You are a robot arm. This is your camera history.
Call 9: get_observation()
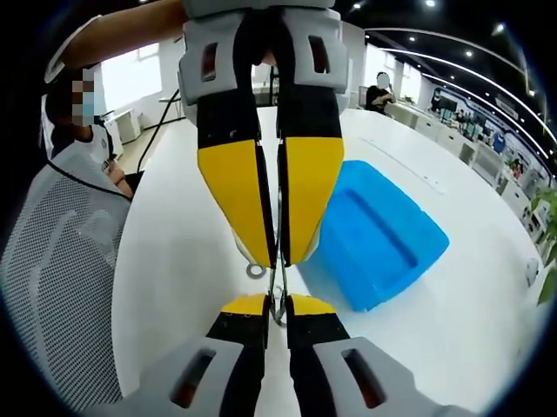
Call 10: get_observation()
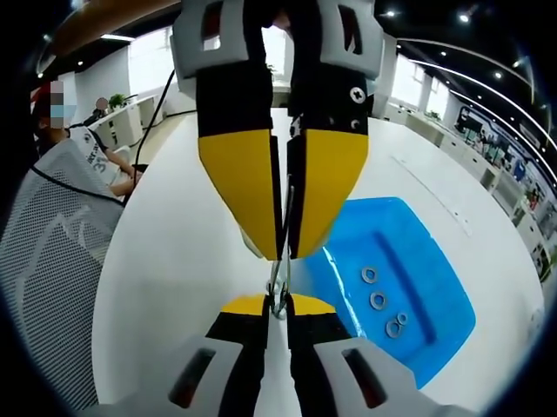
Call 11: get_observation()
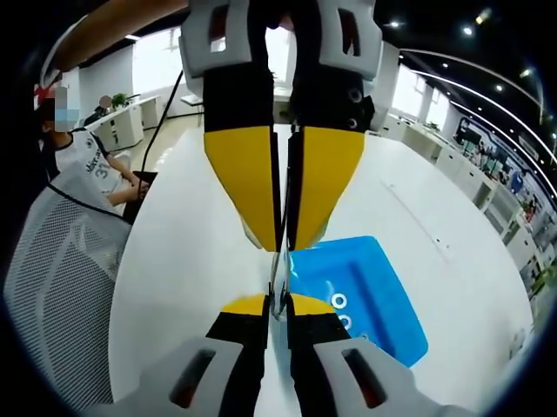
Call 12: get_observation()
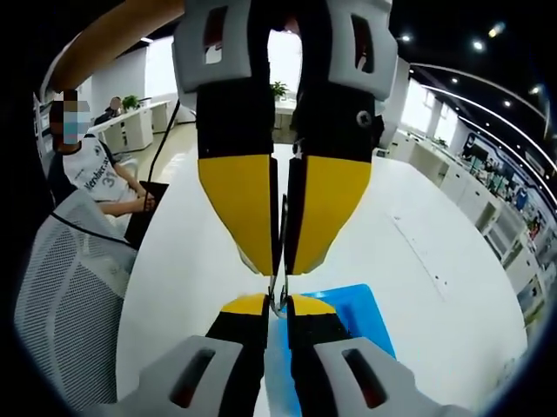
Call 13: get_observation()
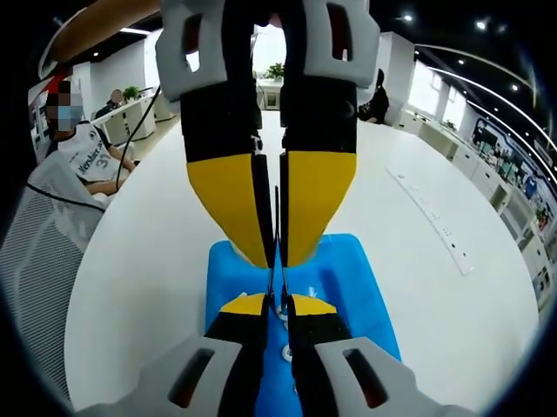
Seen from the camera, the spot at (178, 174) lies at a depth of 0.30m.
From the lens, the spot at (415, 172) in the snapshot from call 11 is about 0.56m away.
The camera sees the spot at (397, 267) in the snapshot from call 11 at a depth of 0.24m.
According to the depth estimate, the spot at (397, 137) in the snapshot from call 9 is 0.54m from the camera.
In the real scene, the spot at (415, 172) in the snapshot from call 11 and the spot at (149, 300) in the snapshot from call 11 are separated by 0.83m, point to point.
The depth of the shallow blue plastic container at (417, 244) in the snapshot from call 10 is 0.15m.
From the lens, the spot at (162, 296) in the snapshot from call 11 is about 0.17m away.
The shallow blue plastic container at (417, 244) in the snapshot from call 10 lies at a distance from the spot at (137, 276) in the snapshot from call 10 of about 0.29m.
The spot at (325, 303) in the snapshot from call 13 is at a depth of 0.09m.
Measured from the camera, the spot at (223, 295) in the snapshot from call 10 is 0.14m away.
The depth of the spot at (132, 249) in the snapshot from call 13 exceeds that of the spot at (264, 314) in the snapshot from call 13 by 0.09m.
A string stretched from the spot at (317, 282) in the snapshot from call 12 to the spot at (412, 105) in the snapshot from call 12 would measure 5.31m.
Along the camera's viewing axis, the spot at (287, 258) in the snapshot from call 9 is 0.07m out.
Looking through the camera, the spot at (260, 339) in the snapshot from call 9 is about 0.06m away.
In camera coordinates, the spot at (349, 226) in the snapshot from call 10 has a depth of 0.18m.
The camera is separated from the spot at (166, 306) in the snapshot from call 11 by 0.17m.
